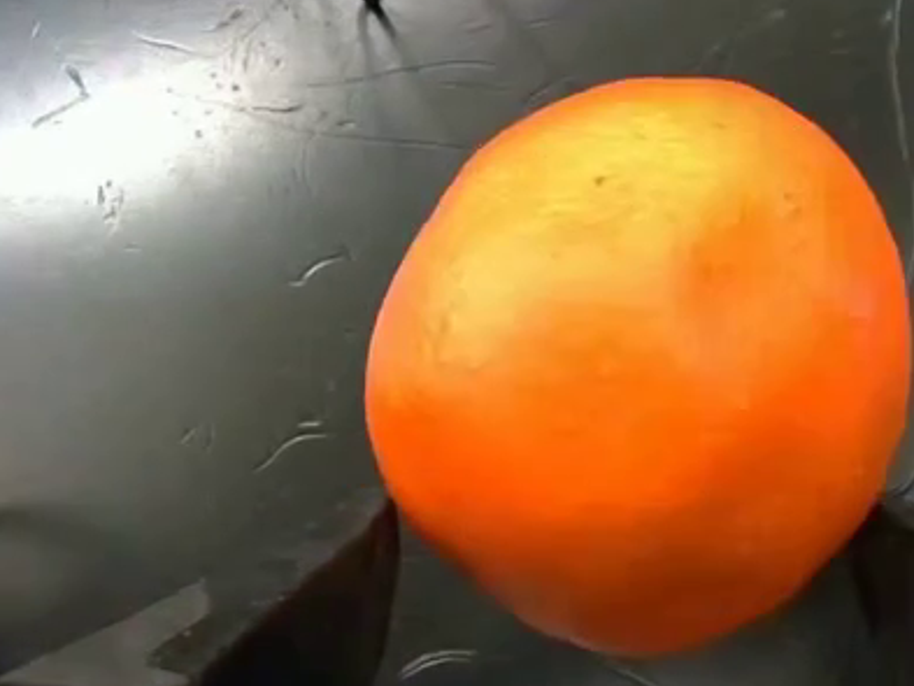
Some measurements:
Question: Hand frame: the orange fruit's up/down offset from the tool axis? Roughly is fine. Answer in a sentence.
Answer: Jog 30 mm up.

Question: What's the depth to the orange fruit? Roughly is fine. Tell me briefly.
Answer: 84 mm, roughly.

